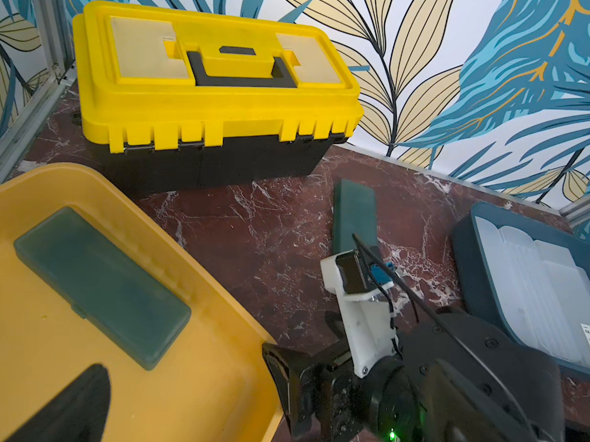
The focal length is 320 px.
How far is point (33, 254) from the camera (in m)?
0.34
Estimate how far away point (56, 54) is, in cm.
54.6
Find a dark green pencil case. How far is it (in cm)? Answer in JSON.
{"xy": [102, 285], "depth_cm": 34.6}
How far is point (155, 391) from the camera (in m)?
0.34
